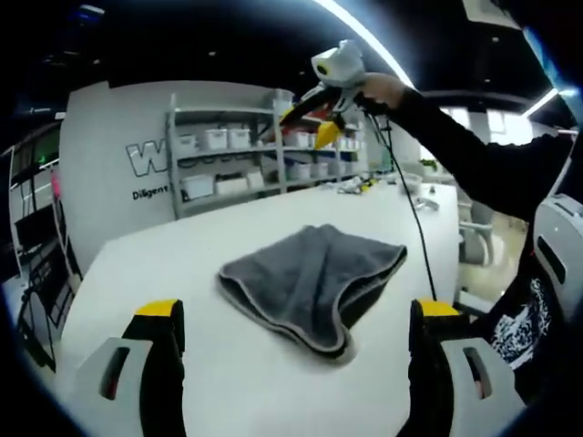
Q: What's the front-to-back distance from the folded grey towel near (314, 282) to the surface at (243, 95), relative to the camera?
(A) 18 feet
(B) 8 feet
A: B
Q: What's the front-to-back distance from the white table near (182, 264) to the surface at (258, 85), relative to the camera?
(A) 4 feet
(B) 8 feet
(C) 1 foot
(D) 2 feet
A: B
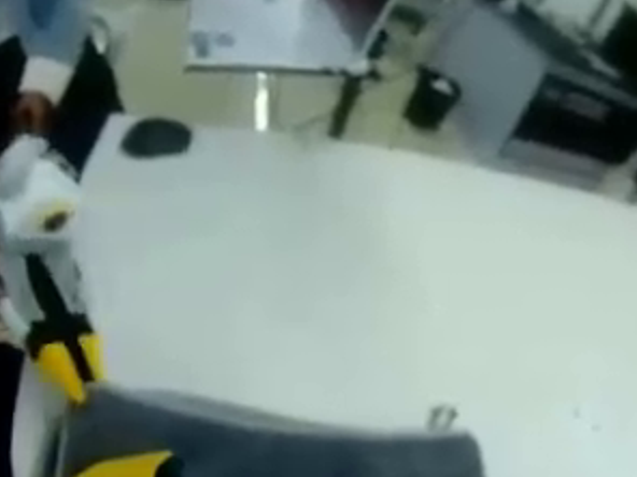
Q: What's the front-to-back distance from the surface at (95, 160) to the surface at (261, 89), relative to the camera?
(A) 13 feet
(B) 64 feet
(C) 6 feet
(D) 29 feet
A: C
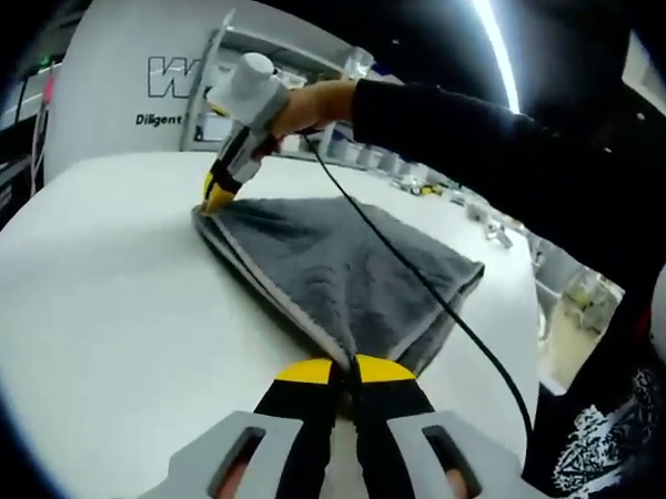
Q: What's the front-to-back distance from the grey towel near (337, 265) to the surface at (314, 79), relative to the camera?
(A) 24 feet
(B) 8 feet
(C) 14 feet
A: B
